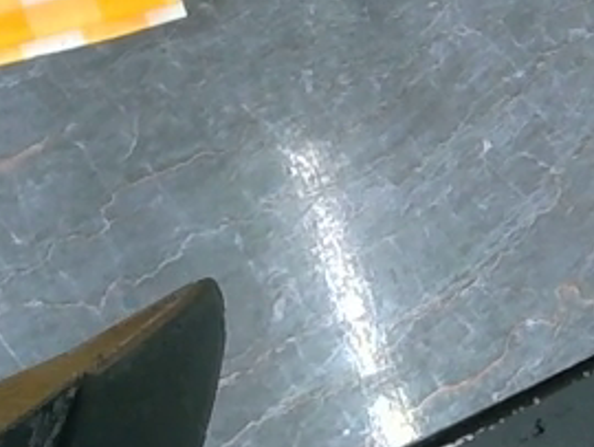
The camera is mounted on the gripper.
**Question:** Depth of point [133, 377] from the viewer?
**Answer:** 0.115 m.

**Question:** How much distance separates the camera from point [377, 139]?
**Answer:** Depth: 0.403 m.

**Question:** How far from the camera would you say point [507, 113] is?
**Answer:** The camera is 0.420 m from point [507, 113].

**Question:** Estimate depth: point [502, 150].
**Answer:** Its depth is about 0.420 m.

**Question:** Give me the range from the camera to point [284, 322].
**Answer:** It's roughly 0.396 m from the lens.

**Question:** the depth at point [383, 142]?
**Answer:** The depth is 0.404 m.

